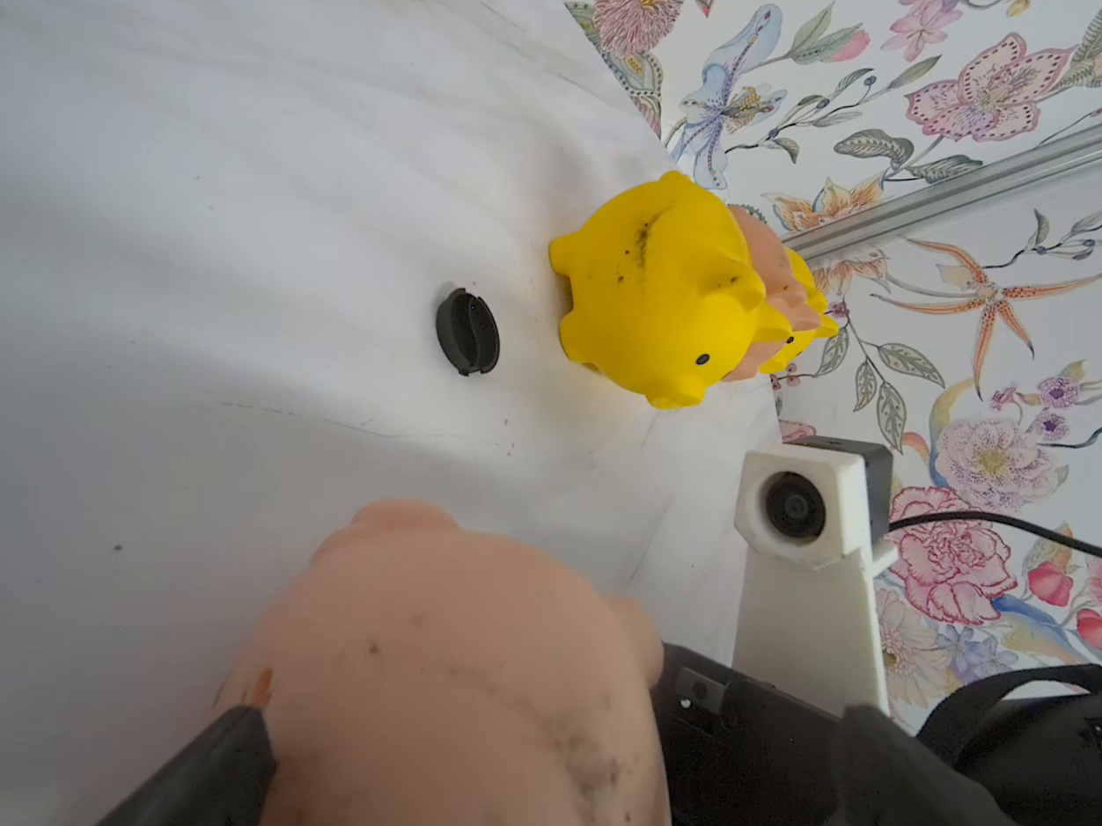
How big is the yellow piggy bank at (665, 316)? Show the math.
Real span ≈ 10.7 cm
Edges: (606, 203), (705, 391)
Span in pixels = √((705 − 606)² + (391 − 203)²) = 212 px
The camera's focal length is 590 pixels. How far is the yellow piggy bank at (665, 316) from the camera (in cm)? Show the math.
Distance from the camera = focal length × real span ÷ span in pixels = 590 × 10.7 ÷ 212 = 29.8 cm
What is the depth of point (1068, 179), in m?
0.727
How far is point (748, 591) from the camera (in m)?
0.189
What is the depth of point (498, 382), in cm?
27.4
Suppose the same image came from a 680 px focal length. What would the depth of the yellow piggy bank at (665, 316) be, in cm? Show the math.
Distance from the camera = focal length × real span ÷ span in pixels = 680 × 10.7 ÷ 212 = 34.3 cm
